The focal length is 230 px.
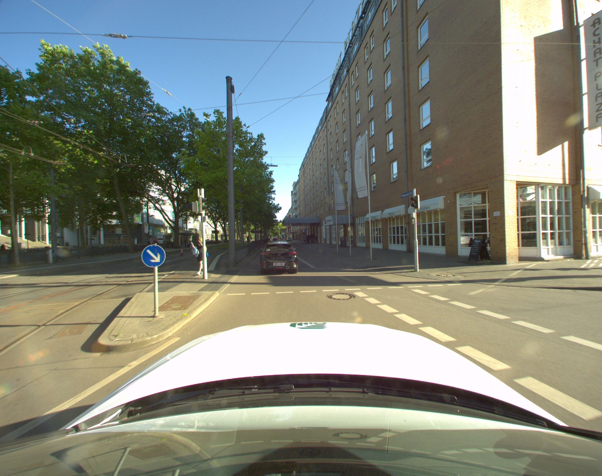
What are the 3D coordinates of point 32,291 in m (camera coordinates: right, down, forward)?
(-8.73, 1.74, 7.21)

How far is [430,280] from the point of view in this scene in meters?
7.97

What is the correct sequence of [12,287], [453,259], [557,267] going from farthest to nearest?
[453,259]
[557,267]
[12,287]

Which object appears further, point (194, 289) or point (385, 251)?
point (385, 251)

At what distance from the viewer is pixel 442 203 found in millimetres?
13923

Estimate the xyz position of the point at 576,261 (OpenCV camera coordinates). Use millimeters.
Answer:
(13154, 1174, 10928)

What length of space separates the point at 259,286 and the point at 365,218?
19.2 metres

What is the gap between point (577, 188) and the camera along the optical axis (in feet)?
38.8

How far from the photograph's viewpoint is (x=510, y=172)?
10.4m

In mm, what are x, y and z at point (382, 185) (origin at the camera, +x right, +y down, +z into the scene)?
(7300, -4768, 21364)

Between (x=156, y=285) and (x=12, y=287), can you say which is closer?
(x=156, y=285)

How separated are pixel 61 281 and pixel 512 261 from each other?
1936cm

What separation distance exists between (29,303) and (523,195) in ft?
64.0

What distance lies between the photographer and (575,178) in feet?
38.7

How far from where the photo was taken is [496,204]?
1079 cm

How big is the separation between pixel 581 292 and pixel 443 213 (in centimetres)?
900

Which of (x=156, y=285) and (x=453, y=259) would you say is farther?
(x=453, y=259)

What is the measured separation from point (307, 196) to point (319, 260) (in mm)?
49449

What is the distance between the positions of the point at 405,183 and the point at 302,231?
57.5 m

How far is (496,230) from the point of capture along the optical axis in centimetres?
1082

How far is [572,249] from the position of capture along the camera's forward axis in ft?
39.5

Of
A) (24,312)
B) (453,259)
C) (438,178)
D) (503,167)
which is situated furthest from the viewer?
(438,178)

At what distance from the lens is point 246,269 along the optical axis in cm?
1145
